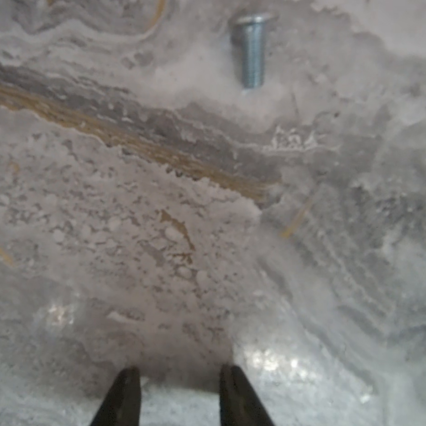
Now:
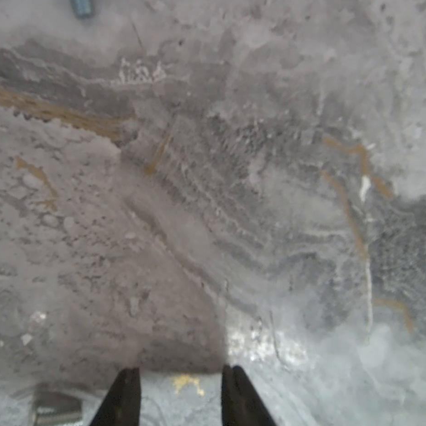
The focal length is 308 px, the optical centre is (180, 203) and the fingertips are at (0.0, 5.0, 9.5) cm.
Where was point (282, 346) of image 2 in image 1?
[389, 413]
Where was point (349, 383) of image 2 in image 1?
out of view
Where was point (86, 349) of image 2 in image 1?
[198, 396]
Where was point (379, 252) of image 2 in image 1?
out of view
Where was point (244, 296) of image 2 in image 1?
[359, 361]
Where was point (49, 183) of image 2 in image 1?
[189, 237]
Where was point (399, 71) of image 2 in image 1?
out of view
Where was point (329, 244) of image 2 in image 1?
out of view
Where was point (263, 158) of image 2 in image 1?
[399, 230]
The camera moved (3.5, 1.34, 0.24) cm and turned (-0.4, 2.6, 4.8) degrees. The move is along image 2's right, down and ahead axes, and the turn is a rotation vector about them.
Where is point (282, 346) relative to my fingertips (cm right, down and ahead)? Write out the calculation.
In image 1: (389, 413)
Lens distortion: small
With the camera's turn undone = (389, 413) rotated by (0.4, -2.6, -4.8) degrees = (384, 387)
Disparity in x = 384 - 282 = 102 px
Pixels from centre = 384 - 180 = 204 px
Depth = (focal length * move right - pixels from centre * move ahead) / disparity = (308 * 3.5 - 204 * 0.24) / 102 = (1078 - 48.96) / 102 = 1029.04 / 102 = 10.1 cm
Right of the camera ~ 3.3 cm
Down from the camera ~ 4.4 cm
From the fingertips = (right, down, depth) - fingertips = (3.3, 4.4, 10.1) - (0.0, 5.0, 9.5) = (3.3, -0.6, 0.6) cm
Would the fingertips close on that exact spot? maybe
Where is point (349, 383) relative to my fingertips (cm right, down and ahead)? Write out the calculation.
In image 1: out of view, so can't triangulate
Depth ~ 10.6 cm
Right of the camera ~ 5.8 cm
Down from the camera ~ 5.8 cm
From the fingertips = (right, down, depth) - fingertips = (5.8, 5.8, 10.6) - (0.0, 5.0, 9.5) = (5.8, 0.8, 1.1) cm
Would the fingertips close on that exact spot? no
